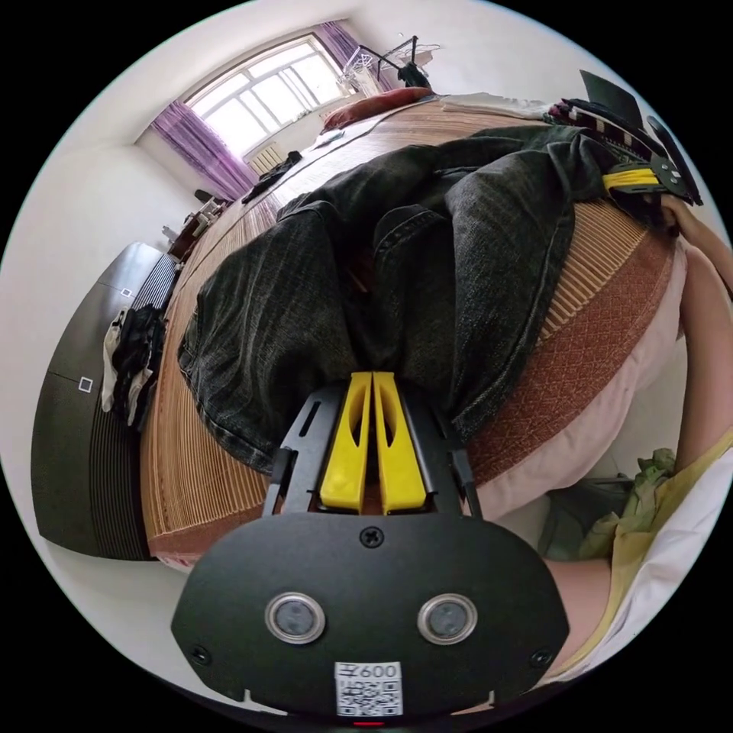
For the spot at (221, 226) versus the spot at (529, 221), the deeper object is the spot at (221, 226).
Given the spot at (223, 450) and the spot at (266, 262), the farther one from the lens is the spot at (223, 450).
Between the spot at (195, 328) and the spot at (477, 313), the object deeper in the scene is the spot at (195, 328).
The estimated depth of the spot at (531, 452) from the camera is 130 millimetres.
